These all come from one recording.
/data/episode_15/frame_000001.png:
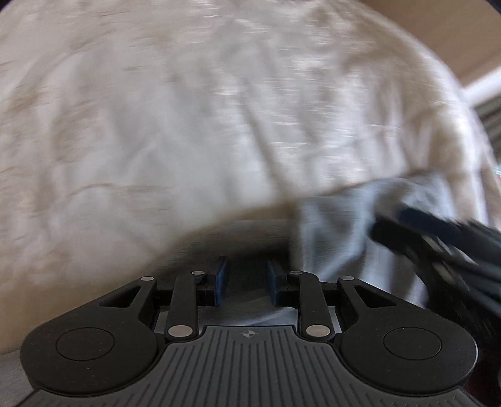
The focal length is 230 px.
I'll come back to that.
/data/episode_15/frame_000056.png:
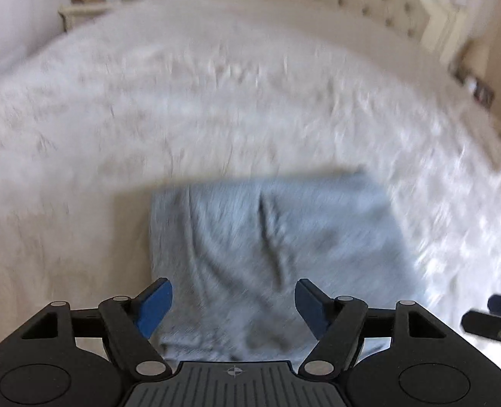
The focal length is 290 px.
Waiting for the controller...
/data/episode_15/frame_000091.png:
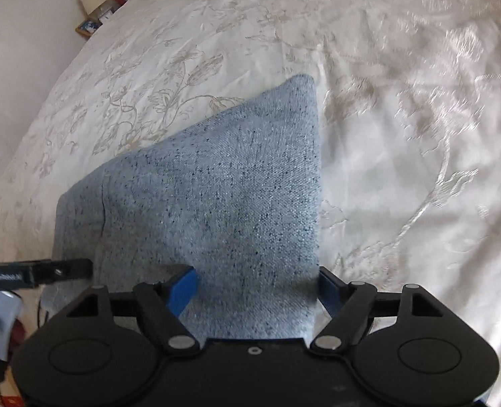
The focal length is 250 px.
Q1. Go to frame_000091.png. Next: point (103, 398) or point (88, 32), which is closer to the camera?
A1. Point (103, 398), by the look of it.

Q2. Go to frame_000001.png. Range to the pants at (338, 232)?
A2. Roughly 164 millimeters from the viewpoint.

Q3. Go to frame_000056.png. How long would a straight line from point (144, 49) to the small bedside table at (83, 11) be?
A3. Roughly 1325 millimeters in a straight line.

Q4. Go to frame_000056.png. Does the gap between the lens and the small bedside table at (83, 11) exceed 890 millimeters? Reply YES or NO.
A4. YES

